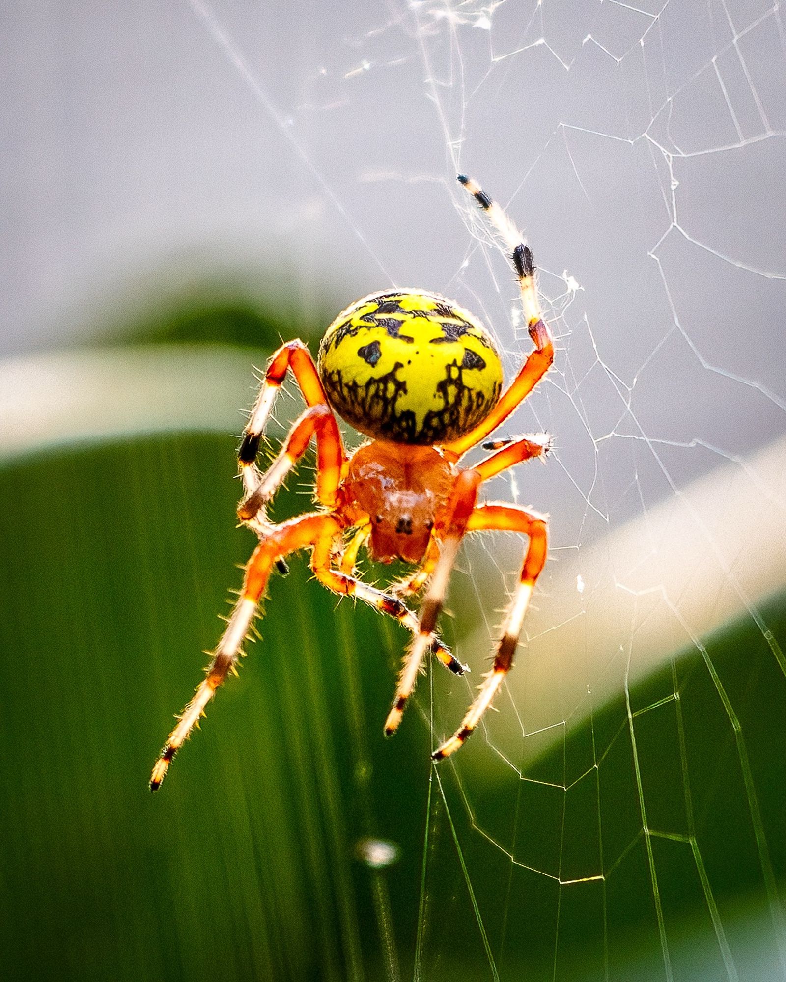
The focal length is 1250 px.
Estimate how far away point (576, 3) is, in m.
0.075
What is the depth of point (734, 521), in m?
0.069
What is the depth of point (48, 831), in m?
0.090
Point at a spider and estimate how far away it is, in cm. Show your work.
Position in the image: (391, 474)
Edge pixels: (155, 788), (494, 204)
Apparent span = √((494 − 155)² + (788 − 204)²) = 675 px
Actual span ≈ 3.6 cm
Distance = focal length × actual span ÷ apparent span = 1250 × 3.6 ÷ 675 = 6.7 cm
